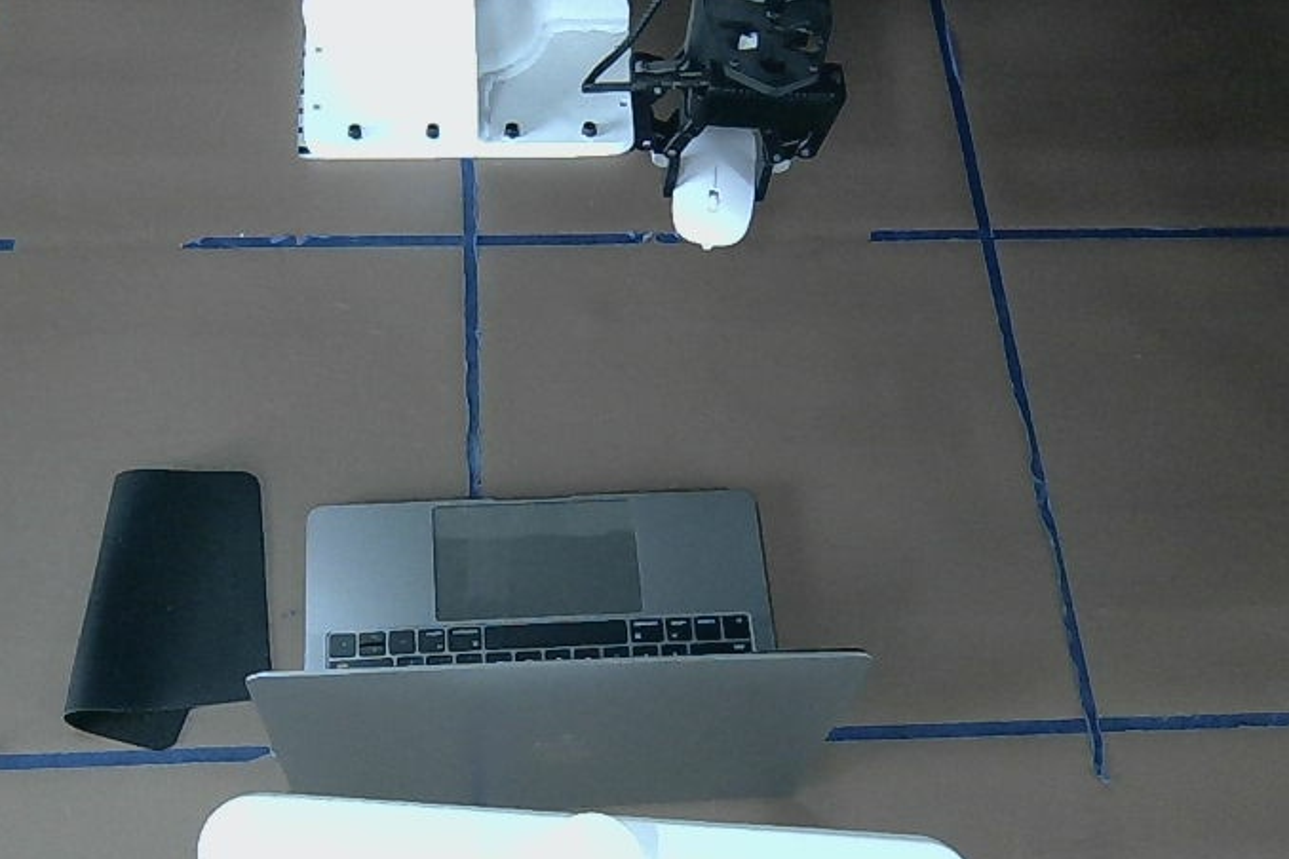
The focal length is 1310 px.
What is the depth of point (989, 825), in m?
0.83
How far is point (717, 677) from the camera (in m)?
0.65
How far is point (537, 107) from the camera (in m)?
1.03
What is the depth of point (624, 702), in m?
0.67
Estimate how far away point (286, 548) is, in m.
0.89
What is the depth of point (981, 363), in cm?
97.2
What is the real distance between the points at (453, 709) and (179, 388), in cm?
40.3
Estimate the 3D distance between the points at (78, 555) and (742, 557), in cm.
44.4
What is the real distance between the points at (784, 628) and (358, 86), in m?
0.55
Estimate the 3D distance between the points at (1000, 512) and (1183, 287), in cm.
26.3
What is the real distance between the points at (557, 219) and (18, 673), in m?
0.51
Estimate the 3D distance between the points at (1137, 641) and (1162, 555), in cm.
7.4
